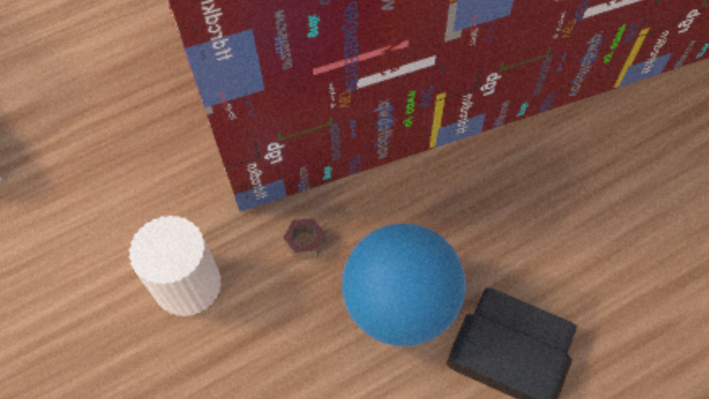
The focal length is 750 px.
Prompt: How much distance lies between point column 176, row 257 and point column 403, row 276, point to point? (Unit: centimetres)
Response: 7.2 cm

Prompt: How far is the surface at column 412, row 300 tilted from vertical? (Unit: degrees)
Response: 53°

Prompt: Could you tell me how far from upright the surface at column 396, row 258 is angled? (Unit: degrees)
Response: 81°

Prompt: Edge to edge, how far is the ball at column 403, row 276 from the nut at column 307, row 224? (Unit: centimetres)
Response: 1.7 cm

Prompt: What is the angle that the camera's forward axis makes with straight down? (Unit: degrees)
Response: 28°

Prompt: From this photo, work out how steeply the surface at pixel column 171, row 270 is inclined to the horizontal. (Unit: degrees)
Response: 0°

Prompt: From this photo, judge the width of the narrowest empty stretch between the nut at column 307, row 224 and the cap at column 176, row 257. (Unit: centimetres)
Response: 2.5 cm

